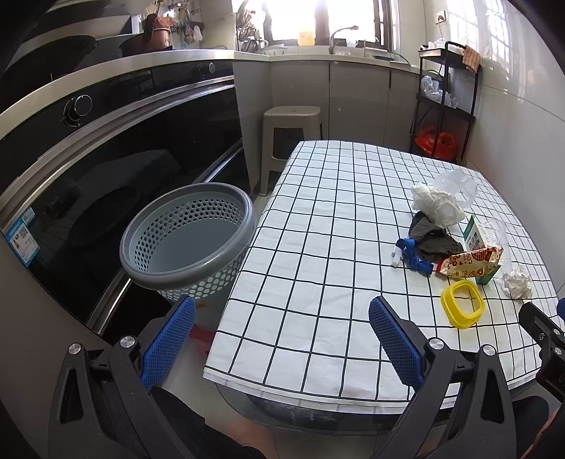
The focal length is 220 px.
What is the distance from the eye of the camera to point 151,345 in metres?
0.07

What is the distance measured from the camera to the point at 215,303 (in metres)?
0.34

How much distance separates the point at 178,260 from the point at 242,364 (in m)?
0.38

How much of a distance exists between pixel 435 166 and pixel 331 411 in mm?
684

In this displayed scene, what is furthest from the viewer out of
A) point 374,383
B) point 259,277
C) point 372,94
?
point 372,94

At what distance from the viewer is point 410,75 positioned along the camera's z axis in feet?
2.67

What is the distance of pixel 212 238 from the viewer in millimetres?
519

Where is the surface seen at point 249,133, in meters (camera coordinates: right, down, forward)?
(-0.160, -0.492, 0.944)

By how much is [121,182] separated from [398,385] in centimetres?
57.1

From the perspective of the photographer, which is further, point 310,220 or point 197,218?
point 197,218

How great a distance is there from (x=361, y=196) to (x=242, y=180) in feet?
2.22

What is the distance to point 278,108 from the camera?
1072 millimetres

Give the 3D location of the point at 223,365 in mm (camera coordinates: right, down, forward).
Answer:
(-65, 139, 198)

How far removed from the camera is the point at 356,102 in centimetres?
104.1

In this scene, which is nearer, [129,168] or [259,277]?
[259,277]

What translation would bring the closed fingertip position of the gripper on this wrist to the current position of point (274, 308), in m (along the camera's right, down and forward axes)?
(-0.011, 0.052, 0.122)

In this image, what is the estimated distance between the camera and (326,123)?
46.81 inches

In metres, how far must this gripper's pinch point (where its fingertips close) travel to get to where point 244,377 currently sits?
0.13

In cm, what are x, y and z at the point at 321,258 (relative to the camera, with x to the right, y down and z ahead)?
(5.4, 3.2, 30.6)

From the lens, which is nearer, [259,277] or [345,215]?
[259,277]

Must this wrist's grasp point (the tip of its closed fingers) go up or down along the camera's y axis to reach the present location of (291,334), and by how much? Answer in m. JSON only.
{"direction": "down", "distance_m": 0.076}

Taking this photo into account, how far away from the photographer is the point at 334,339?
0.708 feet

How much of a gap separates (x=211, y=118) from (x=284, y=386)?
746 mm

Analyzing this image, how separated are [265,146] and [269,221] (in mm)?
808

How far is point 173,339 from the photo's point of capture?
81mm

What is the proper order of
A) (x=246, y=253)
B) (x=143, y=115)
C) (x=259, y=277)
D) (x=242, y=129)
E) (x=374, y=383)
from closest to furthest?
(x=374, y=383), (x=259, y=277), (x=246, y=253), (x=143, y=115), (x=242, y=129)

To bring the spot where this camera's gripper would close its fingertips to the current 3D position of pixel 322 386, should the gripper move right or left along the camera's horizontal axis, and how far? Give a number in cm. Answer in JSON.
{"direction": "right", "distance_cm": 3.9}
